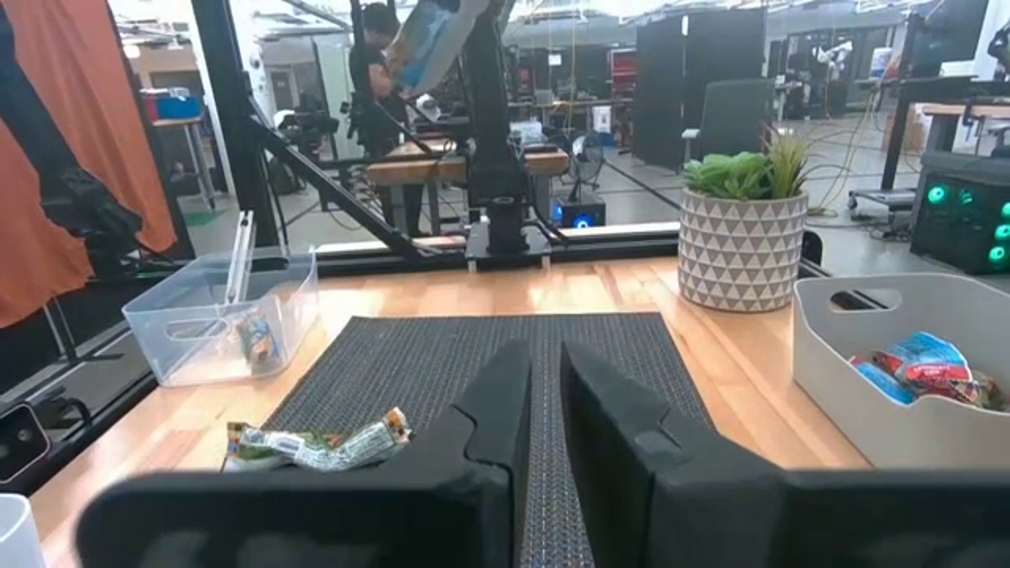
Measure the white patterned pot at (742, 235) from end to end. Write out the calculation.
Physical size ≈ 12.1 cm
Endpoints: (740, 311), (743, 201)
Size in pixels = √((743 - 740)² + (311 - 201)²) = 110 px
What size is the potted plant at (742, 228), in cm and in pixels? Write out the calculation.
Physical size ≈ 17.2 cm
Endpoints: (739, 311), (746, 154)
Size in pixels = √((746 - 739)² + (311 - 154)²) = 157 px
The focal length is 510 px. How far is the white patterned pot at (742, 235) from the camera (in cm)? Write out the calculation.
Distance = focal length × physical size / size in pixels = 510 × 12.1 / 110 = 56.1 cm
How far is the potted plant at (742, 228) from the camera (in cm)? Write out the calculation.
Distance = focal length × physical size / size in pixels = 510 × 17.2 / 157 = 55.9 cm
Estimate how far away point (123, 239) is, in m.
0.782
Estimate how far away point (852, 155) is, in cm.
417.9
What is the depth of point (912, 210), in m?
3.208
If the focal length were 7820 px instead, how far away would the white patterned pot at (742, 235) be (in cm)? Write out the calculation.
Distance = focal length × physical size / size in pixels = 7820 × 12.1 / 110 = 860.2 cm
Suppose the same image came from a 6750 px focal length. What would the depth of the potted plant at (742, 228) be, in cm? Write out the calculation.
Distance = focal length × physical size / size in pixels = 6750 × 17.2 / 157 = 739.5 cm
